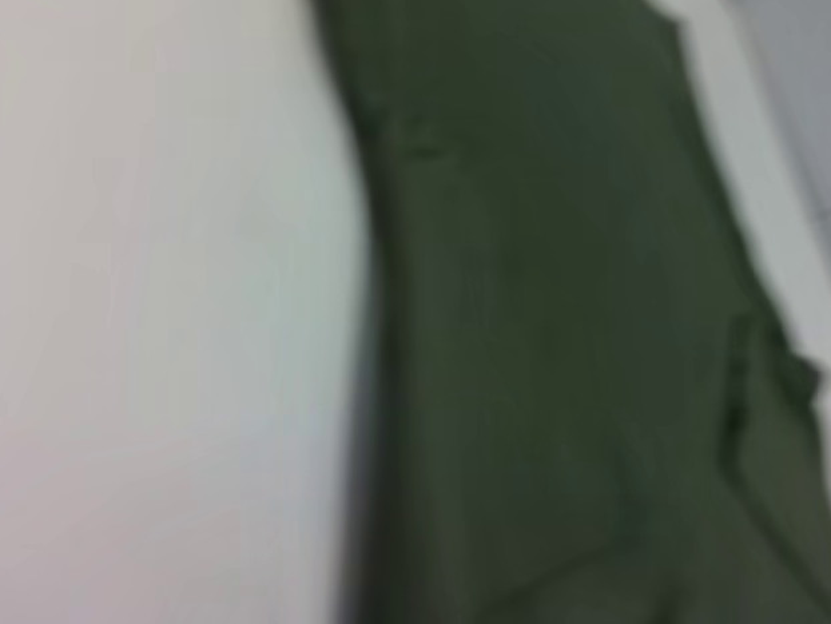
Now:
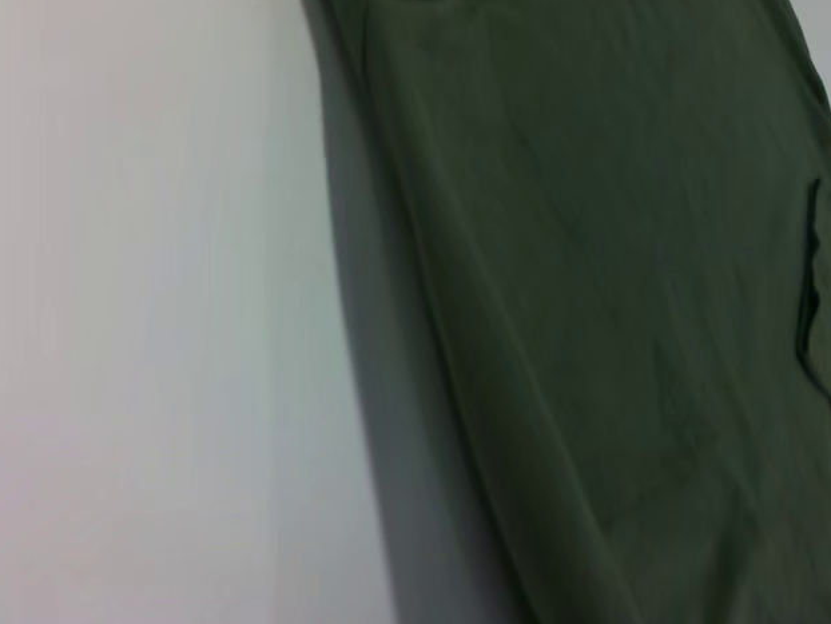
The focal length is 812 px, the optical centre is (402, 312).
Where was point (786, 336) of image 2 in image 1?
[715, 445]
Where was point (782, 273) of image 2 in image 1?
[712, 391]
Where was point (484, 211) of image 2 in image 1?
[478, 323]
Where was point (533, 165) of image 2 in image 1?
[515, 288]
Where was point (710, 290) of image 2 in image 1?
[652, 401]
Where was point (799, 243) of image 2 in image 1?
[727, 368]
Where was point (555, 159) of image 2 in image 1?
[531, 285]
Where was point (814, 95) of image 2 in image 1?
[742, 243]
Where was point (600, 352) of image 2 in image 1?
[565, 443]
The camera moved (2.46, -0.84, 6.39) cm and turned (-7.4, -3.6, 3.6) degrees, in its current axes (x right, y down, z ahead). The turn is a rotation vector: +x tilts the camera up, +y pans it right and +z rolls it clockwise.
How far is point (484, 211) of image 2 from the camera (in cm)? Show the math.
Match in image 1: (478, 323)
Lens distortion: small
With the camera's turn undone = (478, 323) rotated by (7.4, 3.6, -3.6) degrees = (528, 211)
Parallax in x = 528 − 484 = 44 px
Pixels from centre = 528 − 402 = 126 px
Depth = (focal length × move right − pixels from centre × move ahead) / parallax = (812 × 2.46 − 126 × 6.39) / 44 = (1997.52 − 805.14) / 44 = 1192.38 / 44 = 27.1 cm
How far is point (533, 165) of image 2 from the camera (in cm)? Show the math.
Match in image 1: (515, 288)
Lens distortion: small
With the camera's turn undone = (515, 288) rotated by (7.4, 3.6, -3.6) degrees = (564, 172)
Parallax in x = 564 − 533 = 31 px
Pixels from centre = 564 − 402 = 162 px
Depth = (focal length × move right − pixels from centre × move ahead) / parallax = (812 × 2.46 − 162 × 6.39) / 31 = (1997.52 − 1035.18) / 31 = 962.34 / 31 = 31.0 cm
